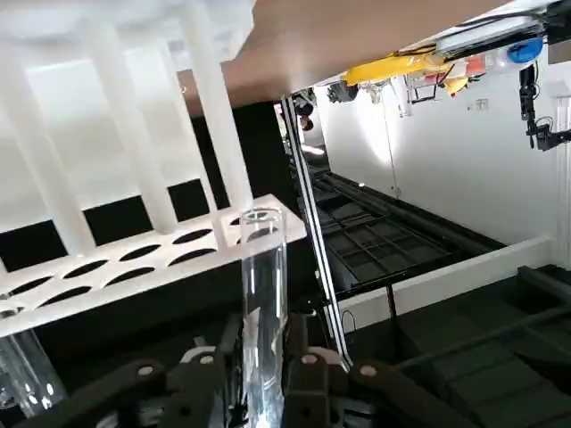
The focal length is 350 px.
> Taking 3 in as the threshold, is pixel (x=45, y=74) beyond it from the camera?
yes
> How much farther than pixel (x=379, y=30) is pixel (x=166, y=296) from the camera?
about 42.9 in
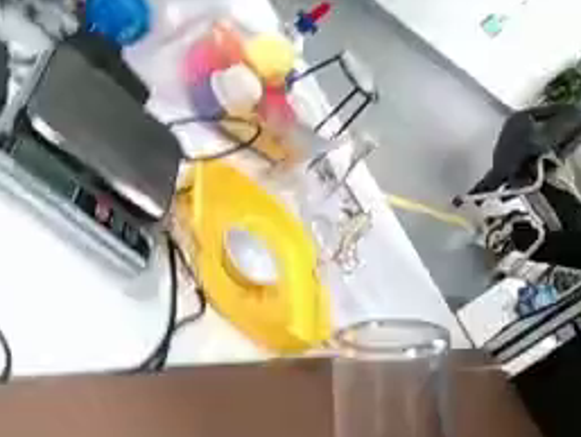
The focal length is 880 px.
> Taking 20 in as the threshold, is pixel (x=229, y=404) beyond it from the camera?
yes
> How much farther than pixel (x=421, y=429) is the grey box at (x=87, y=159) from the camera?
about 24.2 in
